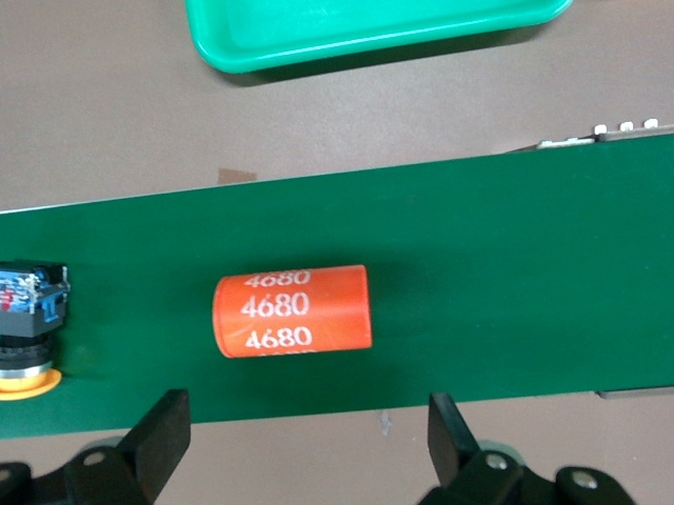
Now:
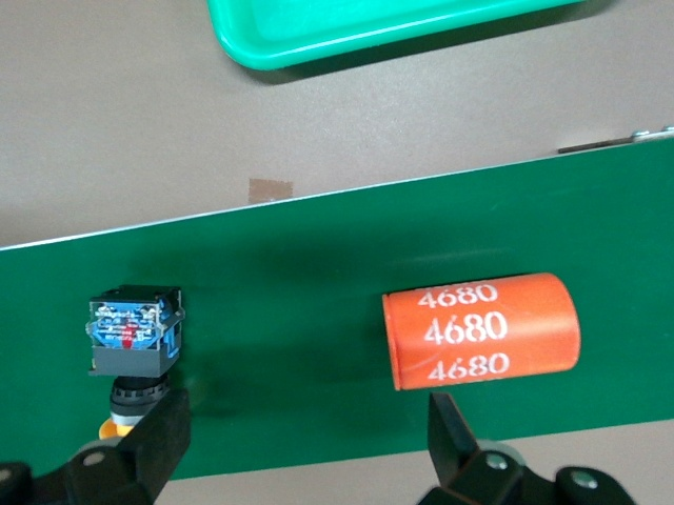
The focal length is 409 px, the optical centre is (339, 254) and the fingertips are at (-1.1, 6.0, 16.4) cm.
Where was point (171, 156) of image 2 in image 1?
[150, 144]
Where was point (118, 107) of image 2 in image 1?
[106, 99]
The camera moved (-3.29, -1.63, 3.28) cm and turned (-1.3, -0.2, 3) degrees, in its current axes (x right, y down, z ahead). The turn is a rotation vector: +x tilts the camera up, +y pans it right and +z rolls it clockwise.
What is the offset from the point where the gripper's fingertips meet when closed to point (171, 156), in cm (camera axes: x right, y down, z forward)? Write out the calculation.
Match in image 1: (150, 144)
Lens distortion: small
Without the rotation = (150, 144) rotated by (1.3, 0.2, -3) degrees = (145, 144)
Disparity in x = 145 − 171 = -26 px
Pixels from centre = 145 − 339 = -194 px
Depth = (focal length × move right − pixels from centre × move ahead) ÷ disparity = (409 × (-3.29) − (-194) × 3.28) ÷ (-26) = (-1345.61 − (-636.32)) ÷ (-26) = -709.29 ÷ (-26) = 27.3 cm
Right of the camera ≈ -11.3 cm
Down from the camera ≈ -6.7 cm
From the fingertips = (right, down, depth) − fingertips = (-11.3, -6.7, 27.3) − (-1.1, 6.0, 16.4) = (-10.2, -12.7, 10.9) cm
Between the fingers? no
